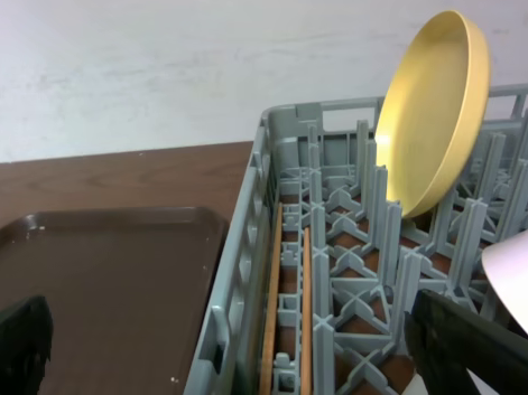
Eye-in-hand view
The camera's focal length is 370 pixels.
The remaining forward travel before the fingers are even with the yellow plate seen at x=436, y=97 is 26.1 cm.
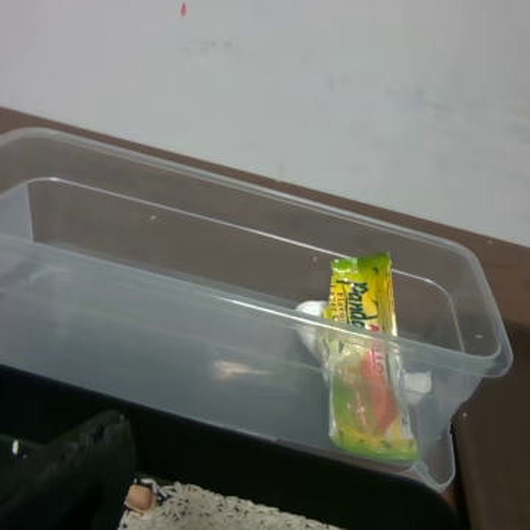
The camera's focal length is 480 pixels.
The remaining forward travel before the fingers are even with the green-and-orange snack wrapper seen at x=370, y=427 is 14.1 cm.
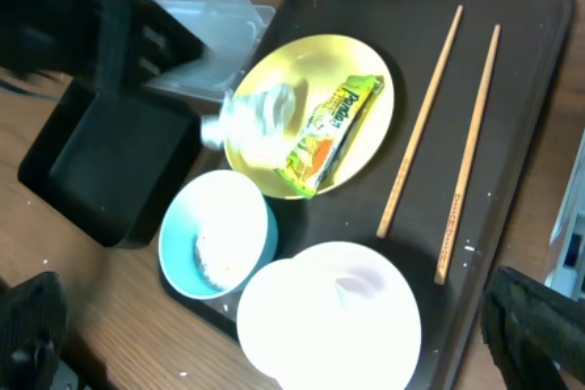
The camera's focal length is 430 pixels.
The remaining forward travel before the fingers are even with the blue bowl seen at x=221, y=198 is 29.8 cm.
